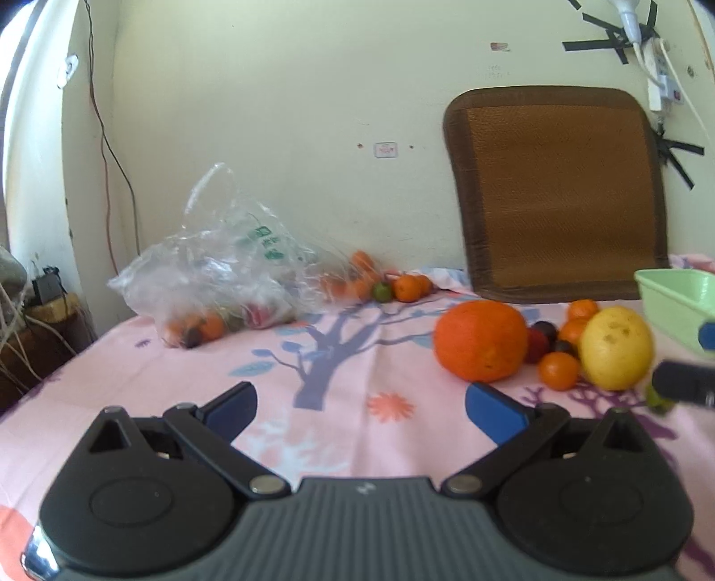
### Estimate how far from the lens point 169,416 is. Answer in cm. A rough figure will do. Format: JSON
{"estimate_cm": 8}

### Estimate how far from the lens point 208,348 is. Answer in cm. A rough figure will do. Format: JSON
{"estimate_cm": 35}

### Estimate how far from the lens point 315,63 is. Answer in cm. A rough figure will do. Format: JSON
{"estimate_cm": 42}

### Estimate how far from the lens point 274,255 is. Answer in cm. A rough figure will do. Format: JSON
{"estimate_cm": 43}

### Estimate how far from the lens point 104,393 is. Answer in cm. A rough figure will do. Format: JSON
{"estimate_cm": 26}

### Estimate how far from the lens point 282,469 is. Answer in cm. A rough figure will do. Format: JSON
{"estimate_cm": 18}

